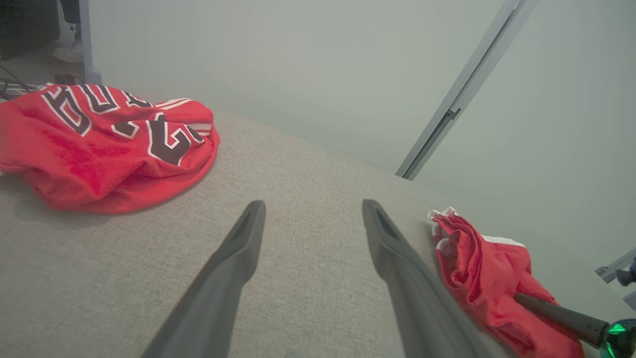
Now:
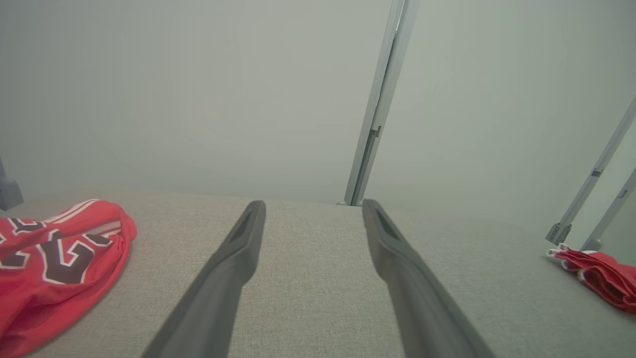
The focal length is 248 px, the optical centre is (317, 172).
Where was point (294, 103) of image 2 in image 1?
[377, 61]
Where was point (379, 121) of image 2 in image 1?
[461, 103]
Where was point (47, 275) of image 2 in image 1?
[152, 151]
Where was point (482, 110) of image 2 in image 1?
[575, 123]
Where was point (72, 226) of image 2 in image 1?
[174, 115]
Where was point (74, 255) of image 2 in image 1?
[176, 141]
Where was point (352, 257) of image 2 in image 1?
[413, 225]
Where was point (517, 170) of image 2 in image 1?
[587, 200]
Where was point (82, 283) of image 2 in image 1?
[179, 167]
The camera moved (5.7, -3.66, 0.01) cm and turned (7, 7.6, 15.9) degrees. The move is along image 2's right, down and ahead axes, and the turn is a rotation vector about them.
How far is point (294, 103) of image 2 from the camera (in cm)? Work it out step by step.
Match in image 1: (377, 61)
Lens distortion: small
Corrected for the turn = (377, 61) rotated by (-7, -7.6, -15.9) degrees = (315, 90)
Shift in x = 315 − 294 = 21 px
Pixels from centre = 315 − 317 = -2 px
Depth = (focal length × move right − pixels from centre × move ahead) ÷ shift = (248 × 5.7 − (-2) × 0.01) ÷ 21 = (1413.6 − (-0.02)) ÷ 21 = 1413.62 ÷ 21 = 67.3 cm
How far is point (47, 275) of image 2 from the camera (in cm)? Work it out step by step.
Match in image 1: (152, 151)
Lens distortion: too large to triangulate
Depth ≈ 19.4 cm
